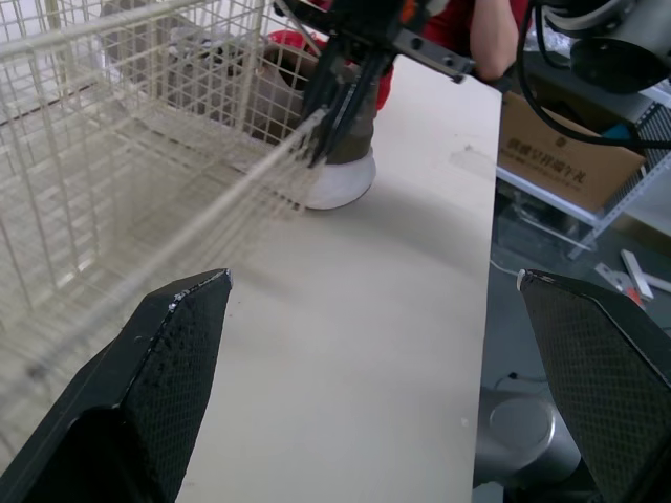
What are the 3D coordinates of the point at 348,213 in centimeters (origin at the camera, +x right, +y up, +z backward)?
(0.9, 3.2, -33.9)

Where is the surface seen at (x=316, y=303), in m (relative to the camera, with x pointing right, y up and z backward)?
(-0.014, -0.033, -0.271)

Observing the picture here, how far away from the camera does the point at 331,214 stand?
33.1cm

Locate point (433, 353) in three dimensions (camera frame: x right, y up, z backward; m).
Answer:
(0.064, -0.068, -0.277)

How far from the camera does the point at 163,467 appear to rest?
65mm

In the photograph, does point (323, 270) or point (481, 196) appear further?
point (481, 196)

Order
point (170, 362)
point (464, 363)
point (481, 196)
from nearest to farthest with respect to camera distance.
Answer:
point (170, 362)
point (464, 363)
point (481, 196)

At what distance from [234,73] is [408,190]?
18.4 cm

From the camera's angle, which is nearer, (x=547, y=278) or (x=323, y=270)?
(x=547, y=278)

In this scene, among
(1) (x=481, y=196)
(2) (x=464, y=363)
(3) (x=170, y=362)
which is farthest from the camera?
(1) (x=481, y=196)

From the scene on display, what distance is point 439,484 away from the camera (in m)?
0.22

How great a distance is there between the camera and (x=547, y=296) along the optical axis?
9.0 centimetres

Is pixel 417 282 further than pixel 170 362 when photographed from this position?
Yes

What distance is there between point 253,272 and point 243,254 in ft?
0.05

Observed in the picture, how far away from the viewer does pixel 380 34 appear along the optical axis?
0.747 ft

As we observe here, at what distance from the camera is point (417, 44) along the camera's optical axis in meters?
0.24

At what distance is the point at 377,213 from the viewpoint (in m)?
0.35

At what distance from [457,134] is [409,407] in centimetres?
38.0

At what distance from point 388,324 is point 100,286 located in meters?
0.18

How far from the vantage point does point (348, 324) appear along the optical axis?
0.27 metres

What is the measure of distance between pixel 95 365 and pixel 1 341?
17.9 cm

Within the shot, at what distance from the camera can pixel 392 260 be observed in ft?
1.06

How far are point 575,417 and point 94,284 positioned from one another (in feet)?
0.77
